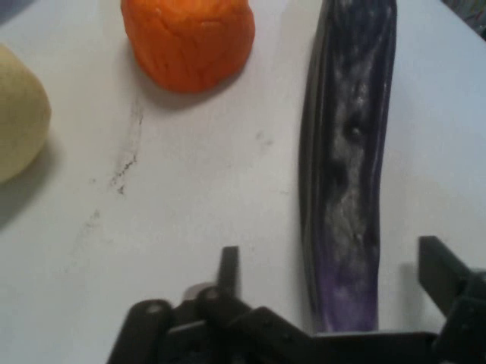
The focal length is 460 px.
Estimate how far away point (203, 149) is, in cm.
22.7
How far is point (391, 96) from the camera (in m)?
0.241
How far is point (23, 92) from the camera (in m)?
0.175
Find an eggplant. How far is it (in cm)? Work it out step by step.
Location: (345, 167)
Edges: (299, 162), (380, 167)
Size in the image = √((380 − 299)² + (167 − 162)²) = 81 px
Physical size ≈ 3.8 cm
Depth = focal length × physical size / size in the image = 460 × 3.8 / 81 = 21.6 cm
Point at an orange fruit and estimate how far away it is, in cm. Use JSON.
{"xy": [188, 38], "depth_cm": 20.6}
